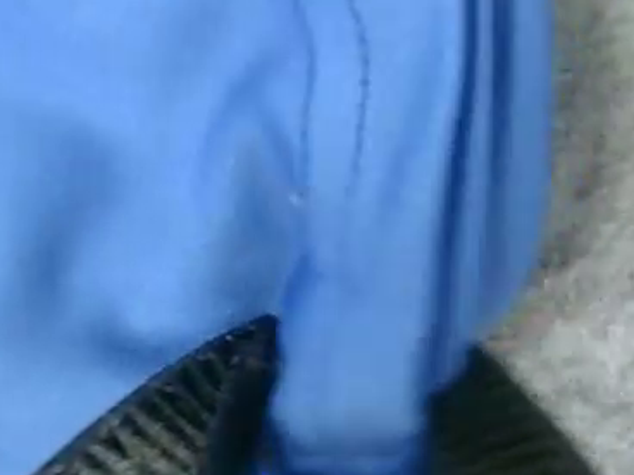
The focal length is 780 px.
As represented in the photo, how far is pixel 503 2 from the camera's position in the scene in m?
0.093

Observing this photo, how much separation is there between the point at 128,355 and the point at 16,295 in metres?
0.021

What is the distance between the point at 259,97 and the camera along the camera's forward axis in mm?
111

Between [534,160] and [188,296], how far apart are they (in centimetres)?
6.0

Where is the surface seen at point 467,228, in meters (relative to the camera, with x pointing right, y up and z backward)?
(0.020, 0.001, -0.104)

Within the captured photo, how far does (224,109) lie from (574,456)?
66 millimetres

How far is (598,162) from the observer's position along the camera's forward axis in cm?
10.3

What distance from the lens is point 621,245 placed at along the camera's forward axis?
0.354 feet

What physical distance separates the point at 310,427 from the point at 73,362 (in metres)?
0.046

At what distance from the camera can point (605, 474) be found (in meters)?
0.126

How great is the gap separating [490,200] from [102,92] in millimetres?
60

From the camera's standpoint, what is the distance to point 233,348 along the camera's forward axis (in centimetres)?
11.8

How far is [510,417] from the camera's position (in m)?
0.104

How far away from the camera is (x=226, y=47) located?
11.0cm

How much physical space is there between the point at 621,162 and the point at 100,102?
76 mm

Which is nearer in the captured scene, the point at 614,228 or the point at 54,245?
the point at 614,228

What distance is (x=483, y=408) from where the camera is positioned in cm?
10.6

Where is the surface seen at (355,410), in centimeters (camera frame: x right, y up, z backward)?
(0.6, -2.5, -11.5)

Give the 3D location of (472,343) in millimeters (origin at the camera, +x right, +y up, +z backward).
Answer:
(23, -15, -114)

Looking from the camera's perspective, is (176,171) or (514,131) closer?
(514,131)

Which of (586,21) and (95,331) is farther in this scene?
(95,331)
